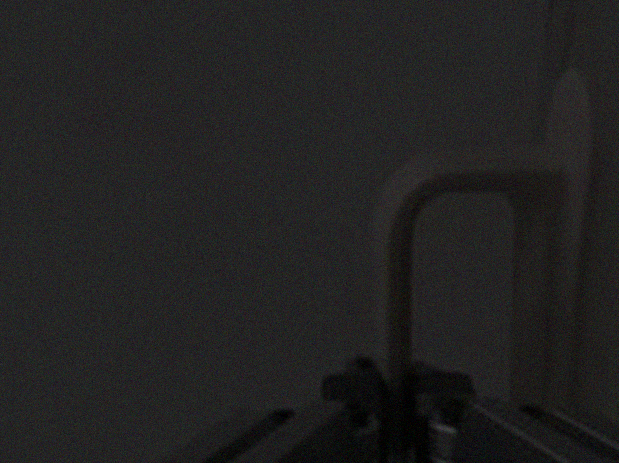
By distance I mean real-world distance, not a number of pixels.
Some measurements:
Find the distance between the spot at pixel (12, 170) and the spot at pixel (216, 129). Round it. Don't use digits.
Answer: Twelve centimetres.
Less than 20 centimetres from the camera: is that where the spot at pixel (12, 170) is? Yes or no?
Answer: No.
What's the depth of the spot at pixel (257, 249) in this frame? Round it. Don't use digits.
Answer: Fifty-two centimetres.
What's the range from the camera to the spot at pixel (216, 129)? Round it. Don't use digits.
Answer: Fifty centimetres.
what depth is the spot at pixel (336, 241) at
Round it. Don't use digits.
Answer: Fifty-one centimetres.
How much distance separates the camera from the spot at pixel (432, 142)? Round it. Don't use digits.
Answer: Fifty centimetres.
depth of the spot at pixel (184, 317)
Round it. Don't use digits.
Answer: Fifty-two centimetres.
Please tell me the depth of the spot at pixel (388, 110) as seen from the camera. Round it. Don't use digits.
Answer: Fifty centimetres.
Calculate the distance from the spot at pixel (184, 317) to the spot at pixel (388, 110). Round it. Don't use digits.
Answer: Seventeen centimetres.
